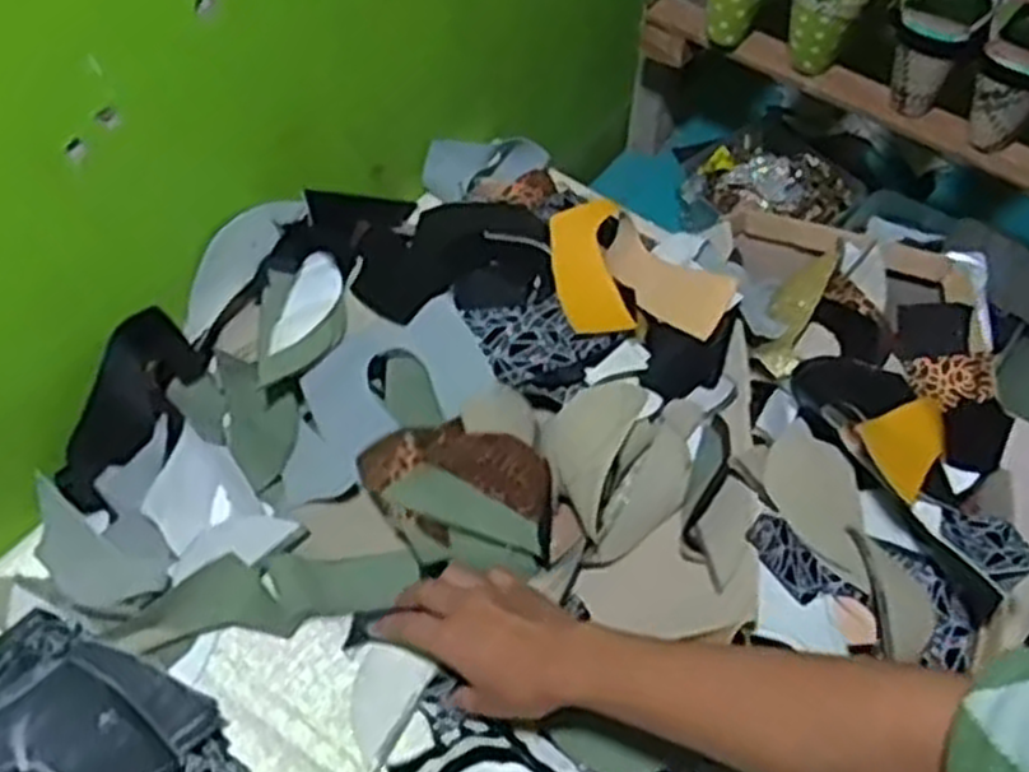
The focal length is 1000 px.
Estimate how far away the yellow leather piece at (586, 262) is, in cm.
73.6
